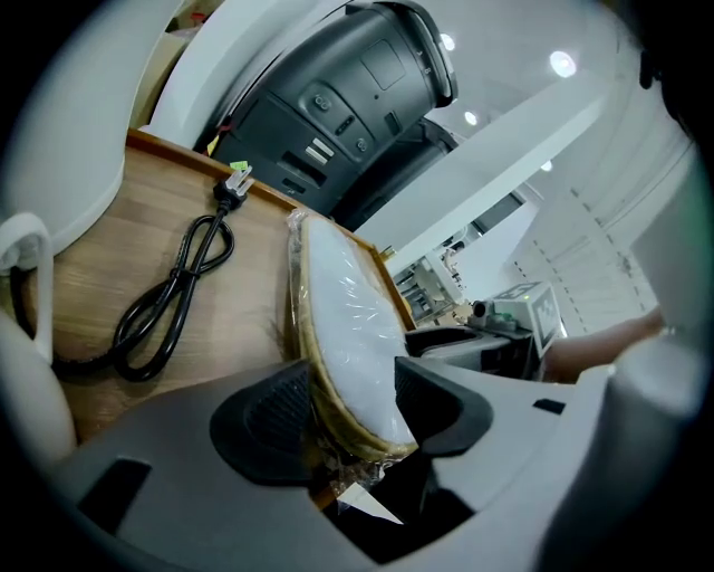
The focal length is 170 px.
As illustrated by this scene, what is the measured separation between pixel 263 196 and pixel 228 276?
123mm

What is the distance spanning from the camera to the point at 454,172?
563 mm

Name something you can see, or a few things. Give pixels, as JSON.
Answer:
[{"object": "slippers", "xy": [348, 325]}]

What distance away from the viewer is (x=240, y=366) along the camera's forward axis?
87mm

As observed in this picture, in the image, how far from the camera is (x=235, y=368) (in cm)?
8.4

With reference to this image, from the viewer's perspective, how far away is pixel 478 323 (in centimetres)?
18.1

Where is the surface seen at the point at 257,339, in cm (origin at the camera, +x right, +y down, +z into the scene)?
(-6.9, 4.1, 10.5)

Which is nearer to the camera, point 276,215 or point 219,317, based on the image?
point 219,317

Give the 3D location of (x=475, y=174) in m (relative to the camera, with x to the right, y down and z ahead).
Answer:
(0.473, -0.421, 0.511)

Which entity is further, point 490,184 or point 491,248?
point 491,248

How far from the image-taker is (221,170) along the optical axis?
5.05 inches

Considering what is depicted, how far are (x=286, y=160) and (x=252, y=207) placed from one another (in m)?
0.507

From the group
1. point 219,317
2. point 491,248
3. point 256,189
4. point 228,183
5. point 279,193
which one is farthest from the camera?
point 491,248

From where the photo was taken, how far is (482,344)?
126mm

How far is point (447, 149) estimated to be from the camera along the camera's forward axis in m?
0.753

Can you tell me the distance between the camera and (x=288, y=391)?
0.067 meters

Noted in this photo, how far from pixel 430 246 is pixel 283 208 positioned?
0.697 m

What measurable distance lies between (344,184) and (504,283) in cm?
582.4
